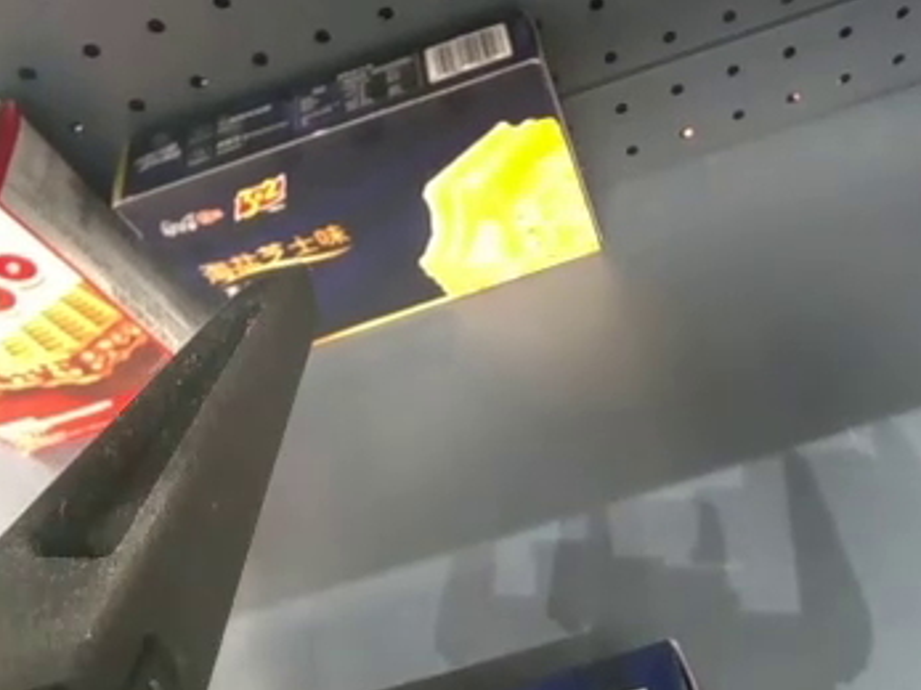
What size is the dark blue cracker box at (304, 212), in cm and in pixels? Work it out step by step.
True size ≈ 15.8 cm
Edges: (156, 260), (564, 131)
Apparent size = √((564 - 156)² + (260 - 131)²) = 428 px
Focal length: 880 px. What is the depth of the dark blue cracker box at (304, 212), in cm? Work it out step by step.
Distance = focal length × true size / apparent size = 880 × 15.8 / 428 = 32.5 cm
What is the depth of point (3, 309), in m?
0.307
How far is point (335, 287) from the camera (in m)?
0.358
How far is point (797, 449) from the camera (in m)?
0.310
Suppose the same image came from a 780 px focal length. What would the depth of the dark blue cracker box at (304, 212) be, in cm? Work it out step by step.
Distance = focal length × true size / apparent size = 780 × 15.8 / 428 = 28.8 cm
